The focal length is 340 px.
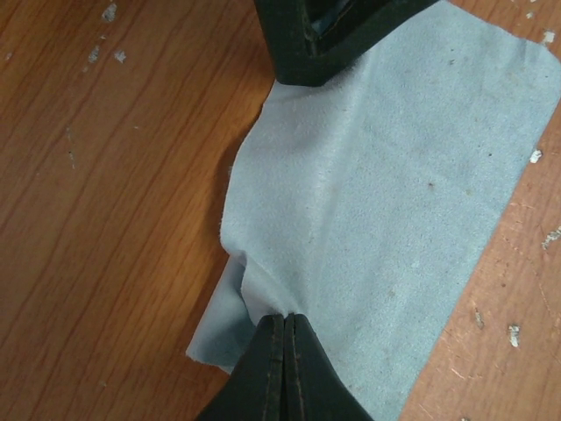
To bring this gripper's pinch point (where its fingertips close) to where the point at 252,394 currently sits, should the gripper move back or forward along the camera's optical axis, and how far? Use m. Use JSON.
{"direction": "back", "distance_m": 0.036}

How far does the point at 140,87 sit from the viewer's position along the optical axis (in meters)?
0.12

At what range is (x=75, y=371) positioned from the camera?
104 millimetres

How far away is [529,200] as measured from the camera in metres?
0.11

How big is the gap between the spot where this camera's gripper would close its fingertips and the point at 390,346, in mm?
34

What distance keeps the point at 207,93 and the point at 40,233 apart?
2.78 inches

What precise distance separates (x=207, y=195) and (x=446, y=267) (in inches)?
3.06

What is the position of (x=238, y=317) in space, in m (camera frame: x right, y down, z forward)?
(-0.012, 0.032, 0.102)

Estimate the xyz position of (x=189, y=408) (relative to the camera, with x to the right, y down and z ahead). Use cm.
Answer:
(-2.6, 5.9, 10.2)

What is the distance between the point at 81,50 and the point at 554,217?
0.541 feet

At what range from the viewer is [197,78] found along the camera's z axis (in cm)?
11.4

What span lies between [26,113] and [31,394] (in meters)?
0.09

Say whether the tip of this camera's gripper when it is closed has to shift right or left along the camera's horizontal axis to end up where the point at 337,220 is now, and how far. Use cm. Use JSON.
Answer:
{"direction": "right", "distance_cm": 1.7}

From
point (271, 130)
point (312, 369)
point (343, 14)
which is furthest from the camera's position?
point (271, 130)

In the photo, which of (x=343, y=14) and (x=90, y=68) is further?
(x=90, y=68)

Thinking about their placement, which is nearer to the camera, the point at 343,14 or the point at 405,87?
the point at 343,14

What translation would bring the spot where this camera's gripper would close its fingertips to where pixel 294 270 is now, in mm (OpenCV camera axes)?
(4, -17, 8)

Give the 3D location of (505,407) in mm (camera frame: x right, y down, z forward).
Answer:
(67, 58, 100)

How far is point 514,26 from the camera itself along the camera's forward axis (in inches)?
4.50

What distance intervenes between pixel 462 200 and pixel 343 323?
53mm

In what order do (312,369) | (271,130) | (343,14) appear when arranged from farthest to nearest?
(271,130), (343,14), (312,369)

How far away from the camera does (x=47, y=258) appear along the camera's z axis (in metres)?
0.11

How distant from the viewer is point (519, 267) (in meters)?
0.10

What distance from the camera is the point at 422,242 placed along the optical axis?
0.11 m

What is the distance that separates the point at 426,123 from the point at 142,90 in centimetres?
9.4

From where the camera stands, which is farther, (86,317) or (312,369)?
(86,317)

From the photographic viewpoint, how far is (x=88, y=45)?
0.383ft
